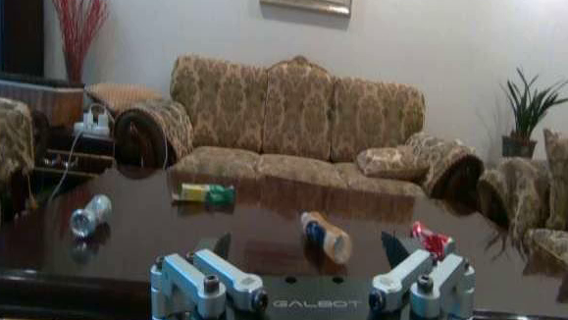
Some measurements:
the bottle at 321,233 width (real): 73 millimetres.
